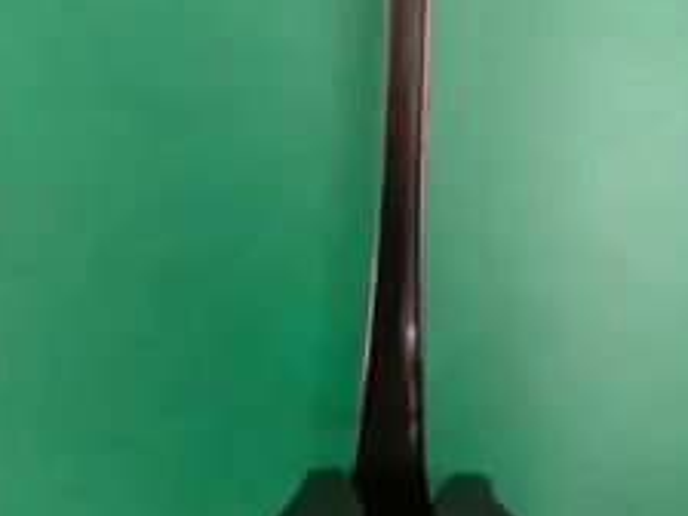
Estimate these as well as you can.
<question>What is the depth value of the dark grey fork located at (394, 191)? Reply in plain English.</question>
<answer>Roughly 114 mm.</answer>
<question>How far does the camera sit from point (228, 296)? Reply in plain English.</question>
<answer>Estimated at 119 mm.</answer>
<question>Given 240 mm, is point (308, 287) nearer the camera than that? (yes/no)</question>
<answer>Yes.</answer>
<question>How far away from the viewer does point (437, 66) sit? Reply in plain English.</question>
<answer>Its depth is about 118 mm.</answer>
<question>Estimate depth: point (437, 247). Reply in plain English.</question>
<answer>119 mm or so.</answer>
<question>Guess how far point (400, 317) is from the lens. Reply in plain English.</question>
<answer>That's 113 mm.</answer>
